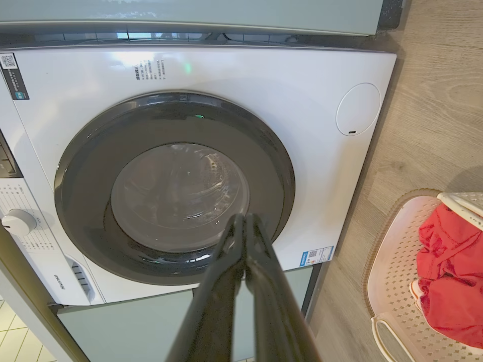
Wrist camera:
If the white washer near 128,142 slides right in the image, does the sideways gap between it and the white knob get smaller?
Answer:
no
Cropping in from just one edge, from which edge, bottom or top, would the white knob survive longer than the white washer near 128,142?
Answer:
top
Is the white washer near 128,142 the wrong answer to 'which is more to the right in this image, the white washer near 128,142 or the white knob?'
Answer:
no
